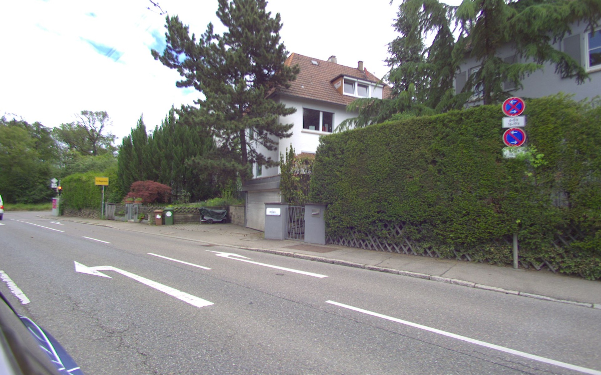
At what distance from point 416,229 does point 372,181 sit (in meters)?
1.74

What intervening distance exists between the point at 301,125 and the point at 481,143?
1305 centimetres

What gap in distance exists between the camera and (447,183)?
7.56 m

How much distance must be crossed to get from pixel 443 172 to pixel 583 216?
110 inches

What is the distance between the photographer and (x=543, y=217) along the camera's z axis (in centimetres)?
630

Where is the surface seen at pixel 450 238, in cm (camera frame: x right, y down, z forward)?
(378, 124, 760)

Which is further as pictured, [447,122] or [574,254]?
[447,122]

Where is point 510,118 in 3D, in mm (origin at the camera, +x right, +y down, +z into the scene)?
(4710, -1447, 6842)

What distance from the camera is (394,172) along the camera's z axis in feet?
27.7

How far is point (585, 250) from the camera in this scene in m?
6.02

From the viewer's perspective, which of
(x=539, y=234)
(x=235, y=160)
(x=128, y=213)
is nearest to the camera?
(x=539, y=234)

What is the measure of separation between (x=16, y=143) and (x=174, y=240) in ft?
183

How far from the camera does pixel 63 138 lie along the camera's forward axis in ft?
259

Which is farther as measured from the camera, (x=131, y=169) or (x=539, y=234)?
(x=131, y=169)

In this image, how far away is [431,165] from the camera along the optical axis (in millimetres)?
7797

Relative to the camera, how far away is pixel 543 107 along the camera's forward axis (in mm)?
6549

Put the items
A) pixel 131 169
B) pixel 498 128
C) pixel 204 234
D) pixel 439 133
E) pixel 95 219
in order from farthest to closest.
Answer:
pixel 95 219, pixel 131 169, pixel 204 234, pixel 439 133, pixel 498 128

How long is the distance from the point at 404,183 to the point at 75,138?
3685 inches

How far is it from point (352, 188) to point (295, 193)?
3.25 m

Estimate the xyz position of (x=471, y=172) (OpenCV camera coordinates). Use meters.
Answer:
(4.06, -0.31, 7.21)

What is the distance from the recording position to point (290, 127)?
658 inches

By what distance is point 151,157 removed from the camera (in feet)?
79.2

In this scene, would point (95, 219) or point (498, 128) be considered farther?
point (95, 219)
